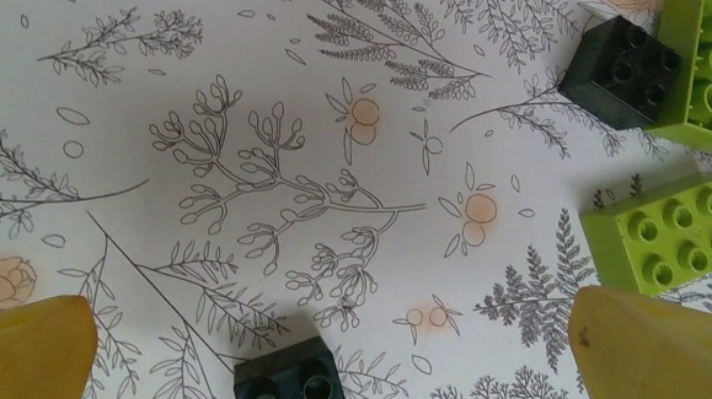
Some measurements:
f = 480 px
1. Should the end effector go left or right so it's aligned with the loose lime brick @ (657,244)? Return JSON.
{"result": "right"}
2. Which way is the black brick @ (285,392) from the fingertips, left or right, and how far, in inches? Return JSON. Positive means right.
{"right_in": -0.5}
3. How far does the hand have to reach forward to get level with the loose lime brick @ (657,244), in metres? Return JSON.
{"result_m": 0.070}
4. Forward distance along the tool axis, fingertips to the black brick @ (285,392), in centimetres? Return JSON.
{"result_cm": 2.7}
